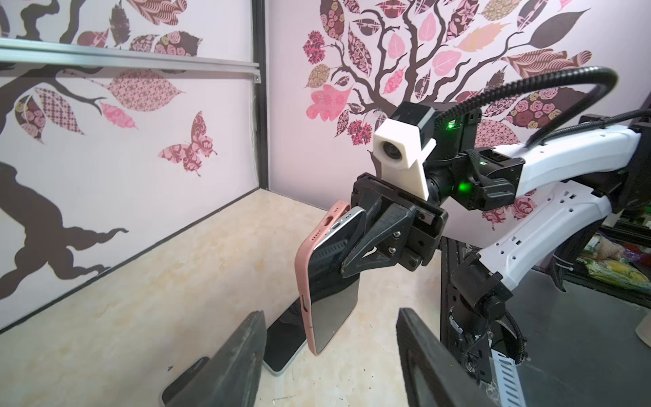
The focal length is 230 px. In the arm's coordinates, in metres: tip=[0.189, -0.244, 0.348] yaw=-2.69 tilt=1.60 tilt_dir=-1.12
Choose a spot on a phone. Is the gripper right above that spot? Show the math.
Phone: at (330, 310)
Spot straight below the gripper: below the image
Gap right in the image ≈ 0.011 m
Gap up in the image ≈ 0.082 m
Image right, in the arm's axes = (cos(yaw), sin(yaw)) = (cos(-2.69), sin(-2.69)) = (-0.900, -0.436)
Image up, in the arm's axes = (-sin(yaw), cos(yaw)) = (0.436, -0.900)
Move = gap right × image right + gap up × image up = 0.011 × (-0.900, -0.436) + 0.082 × (0.436, -0.900) = (0.026, -0.079) m
Goal = tip + move = (0.189, -0.244) + (0.026, -0.079) = (0.215, -0.323) m
Length of the move = √(0.026² + (-0.079)²) = 0.083 m
Lined up (within 0.02 m)? 0.083 ≥ 0.02, so no
